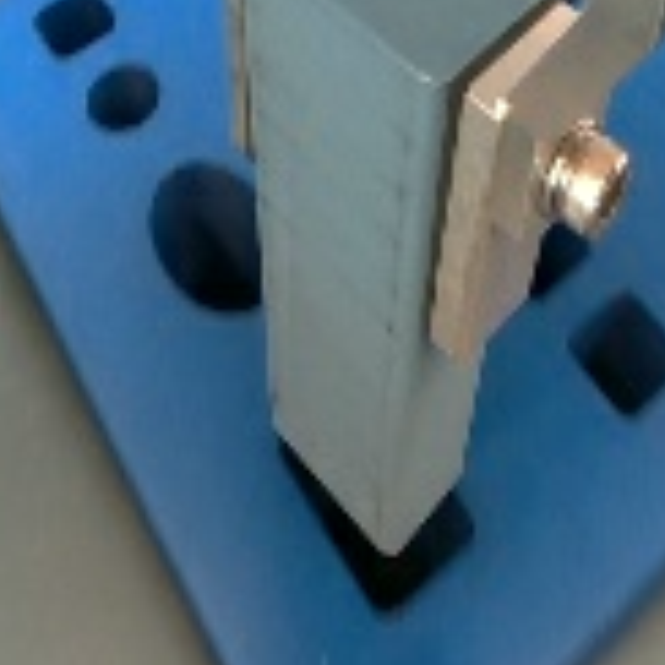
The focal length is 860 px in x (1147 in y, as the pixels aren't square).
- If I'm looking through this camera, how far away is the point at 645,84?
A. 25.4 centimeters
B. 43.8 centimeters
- A. 25.4 centimeters
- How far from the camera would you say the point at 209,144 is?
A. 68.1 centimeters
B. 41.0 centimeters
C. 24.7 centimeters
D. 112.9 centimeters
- C. 24.7 centimeters
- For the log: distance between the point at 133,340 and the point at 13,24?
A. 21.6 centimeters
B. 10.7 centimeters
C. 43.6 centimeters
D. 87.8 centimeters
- B. 10.7 centimeters
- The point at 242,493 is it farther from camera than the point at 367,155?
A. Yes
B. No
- A. Yes
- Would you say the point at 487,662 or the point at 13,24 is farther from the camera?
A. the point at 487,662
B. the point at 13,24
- B. the point at 13,24
